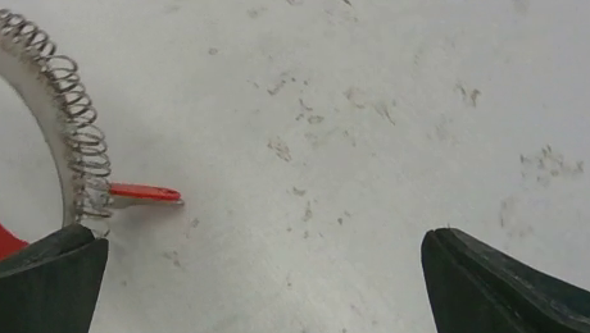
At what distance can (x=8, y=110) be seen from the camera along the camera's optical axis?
40.6 centimetres

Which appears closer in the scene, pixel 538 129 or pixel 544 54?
pixel 538 129

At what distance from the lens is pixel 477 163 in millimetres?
358

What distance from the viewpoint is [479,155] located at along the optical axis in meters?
0.361

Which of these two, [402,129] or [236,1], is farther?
[236,1]

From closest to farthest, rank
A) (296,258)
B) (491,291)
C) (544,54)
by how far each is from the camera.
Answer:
(491,291), (296,258), (544,54)

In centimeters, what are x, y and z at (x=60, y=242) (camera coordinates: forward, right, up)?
(12.2, -5.2, -1.7)

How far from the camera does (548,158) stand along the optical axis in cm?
35.7

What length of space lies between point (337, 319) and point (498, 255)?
0.694ft

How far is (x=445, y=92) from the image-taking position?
386mm

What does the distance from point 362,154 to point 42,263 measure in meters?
0.277

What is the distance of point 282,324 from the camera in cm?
31.8

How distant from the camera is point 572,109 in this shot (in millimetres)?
373

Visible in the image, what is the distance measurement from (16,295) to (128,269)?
254mm

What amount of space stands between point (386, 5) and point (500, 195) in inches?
6.75

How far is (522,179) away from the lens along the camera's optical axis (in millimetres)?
351

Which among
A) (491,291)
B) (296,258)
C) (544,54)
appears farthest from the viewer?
(544,54)

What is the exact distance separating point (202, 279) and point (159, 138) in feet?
0.355

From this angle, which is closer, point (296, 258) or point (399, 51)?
point (296, 258)

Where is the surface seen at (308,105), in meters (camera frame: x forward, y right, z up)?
(0.388, 0.009, 0.042)

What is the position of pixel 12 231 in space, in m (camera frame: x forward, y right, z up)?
(0.358, -0.186, -0.043)

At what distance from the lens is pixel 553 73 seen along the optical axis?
0.388 metres

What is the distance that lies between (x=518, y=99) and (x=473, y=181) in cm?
7.2
